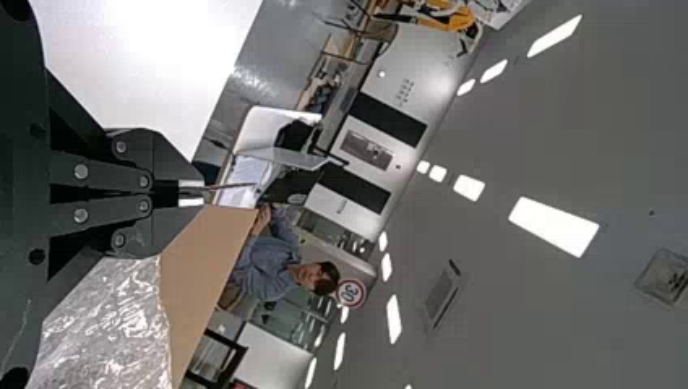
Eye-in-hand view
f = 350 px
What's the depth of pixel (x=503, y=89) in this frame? about 5.98 m
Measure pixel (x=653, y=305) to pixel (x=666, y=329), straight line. about 0.14 m
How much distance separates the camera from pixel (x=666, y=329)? about 1.66 m
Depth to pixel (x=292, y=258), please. about 2.08 m
